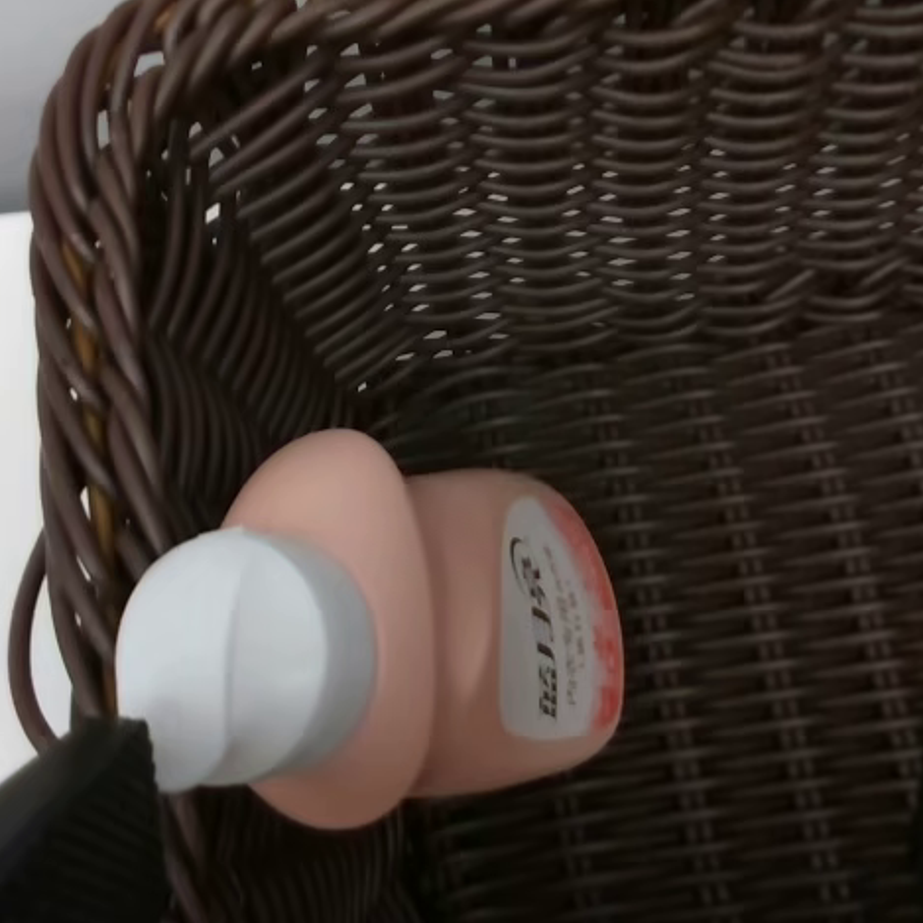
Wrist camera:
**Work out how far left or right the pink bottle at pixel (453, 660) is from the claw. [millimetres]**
10 mm to the left to line up with the pink bottle at pixel (453, 660).

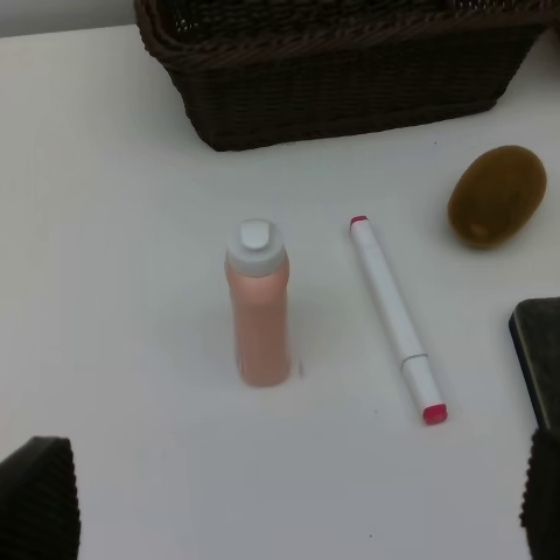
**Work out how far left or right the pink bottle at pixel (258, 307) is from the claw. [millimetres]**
13 mm to the left to line up with the pink bottle at pixel (258, 307).

